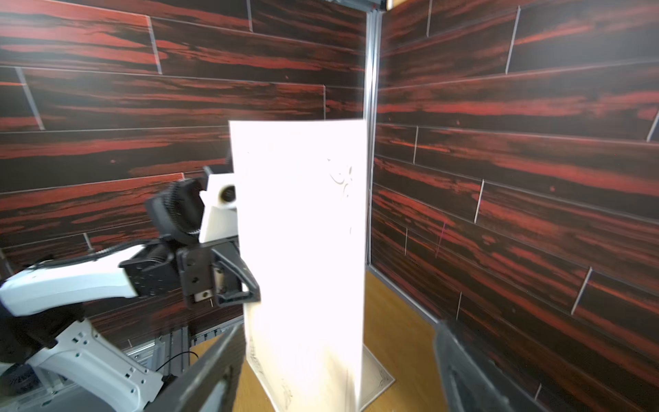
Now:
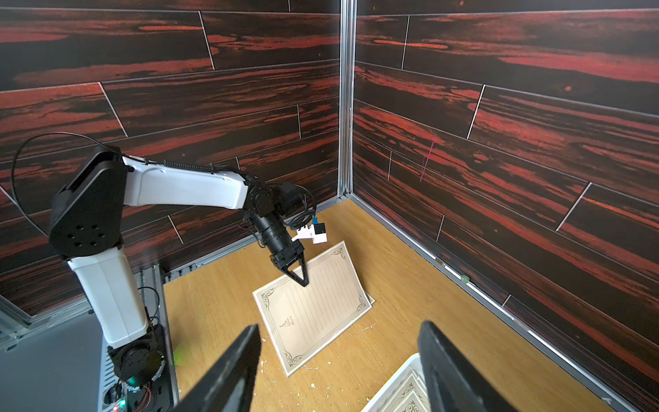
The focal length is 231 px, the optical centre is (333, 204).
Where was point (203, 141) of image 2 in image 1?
hidden
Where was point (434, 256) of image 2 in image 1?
[455, 336]
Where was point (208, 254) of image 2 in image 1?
[232, 319]
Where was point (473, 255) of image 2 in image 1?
[495, 337]
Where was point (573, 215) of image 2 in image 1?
[583, 299]
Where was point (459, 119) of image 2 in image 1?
[465, 206]
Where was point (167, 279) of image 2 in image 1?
[193, 342]
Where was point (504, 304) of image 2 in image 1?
[536, 396]
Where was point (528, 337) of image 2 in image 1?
out of view
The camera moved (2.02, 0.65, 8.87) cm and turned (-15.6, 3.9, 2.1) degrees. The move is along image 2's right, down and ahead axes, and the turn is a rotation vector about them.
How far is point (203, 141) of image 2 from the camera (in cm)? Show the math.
In image 1: hidden, so can't triangulate
Estimated depth ~ 64.3 cm
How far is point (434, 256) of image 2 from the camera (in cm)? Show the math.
In image 1: (455, 336)
Lens distortion: small, but non-square pixels can throw off triangulation
Estimated depth ~ 74.3 cm
